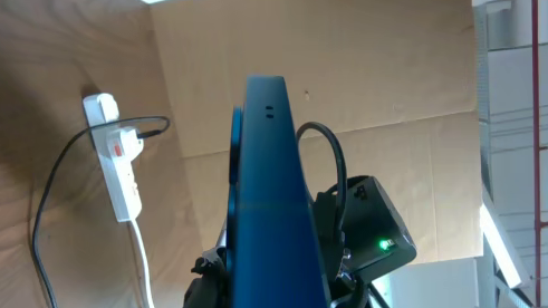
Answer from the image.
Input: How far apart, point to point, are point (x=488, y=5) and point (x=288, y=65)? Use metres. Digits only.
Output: 2.755
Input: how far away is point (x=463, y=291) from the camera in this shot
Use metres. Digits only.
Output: 3.554
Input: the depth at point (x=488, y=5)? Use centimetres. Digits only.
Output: 292.4
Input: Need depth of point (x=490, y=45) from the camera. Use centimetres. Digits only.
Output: 297.9
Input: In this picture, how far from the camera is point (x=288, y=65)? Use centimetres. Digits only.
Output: 90.2
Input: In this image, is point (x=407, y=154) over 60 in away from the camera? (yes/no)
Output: No
